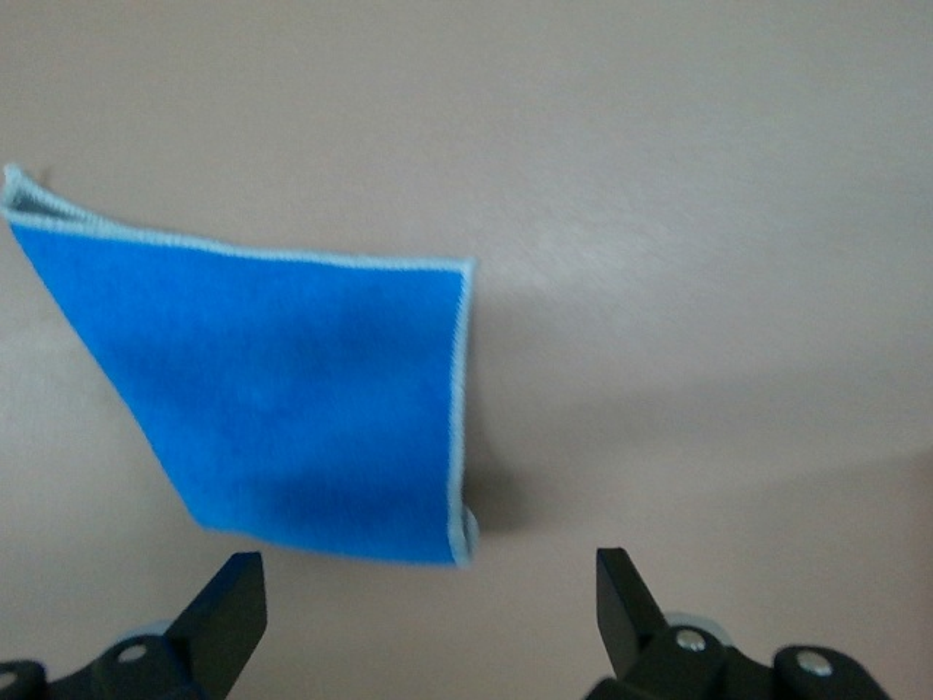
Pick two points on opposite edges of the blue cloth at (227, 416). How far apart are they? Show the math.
True size ≈ 13.1 cm
Edges: (205, 525), (262, 251)
Size in the image = sqrt((262 - 205)^2 + (525 - 251)^2) = 280 px
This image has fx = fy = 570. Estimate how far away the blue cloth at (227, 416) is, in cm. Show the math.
Distance = focal length * true size / size in the image = 570 * 13.1 / 280 = 26.7 cm
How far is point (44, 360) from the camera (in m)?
0.265
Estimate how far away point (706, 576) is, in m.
0.272
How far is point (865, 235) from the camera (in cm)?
25.5
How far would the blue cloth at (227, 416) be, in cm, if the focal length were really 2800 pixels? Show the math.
Distance = focal length * true size / size in the image = 2800 * 13.1 / 280 = 131.0 cm
